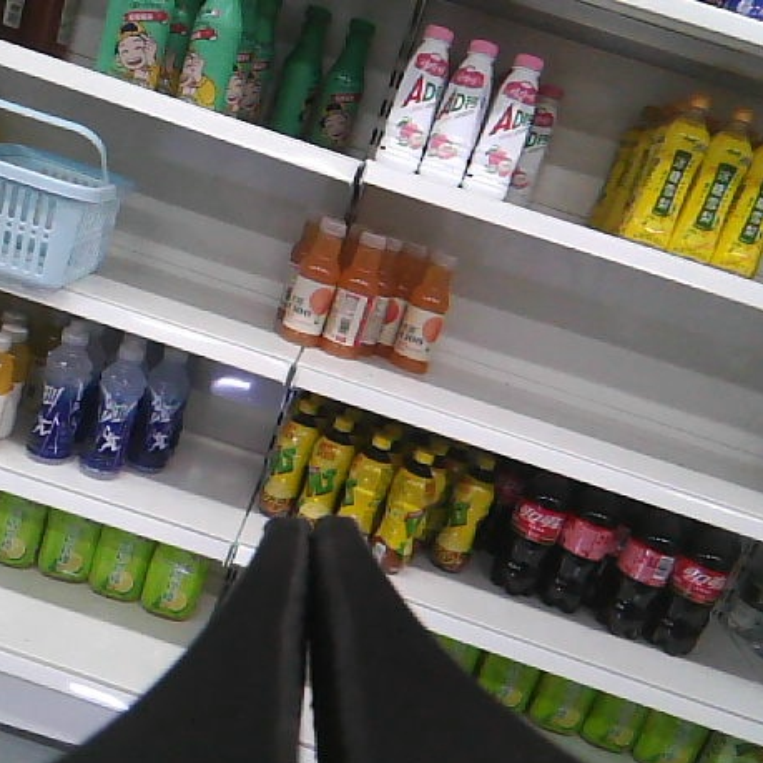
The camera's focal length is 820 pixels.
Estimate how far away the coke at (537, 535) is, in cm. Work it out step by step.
Physical span ≈ 7.4 cm
Endpoints: (510, 524), (554, 543)
Span in the image = √((554 − 510)² + (543 − 524)²) = 48 px
Depth = focal length × physical span / span in the image = 820 × 7.4 / 48 = 126.4 cm
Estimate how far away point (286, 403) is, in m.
1.466
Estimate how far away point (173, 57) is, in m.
1.143
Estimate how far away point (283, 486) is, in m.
1.331
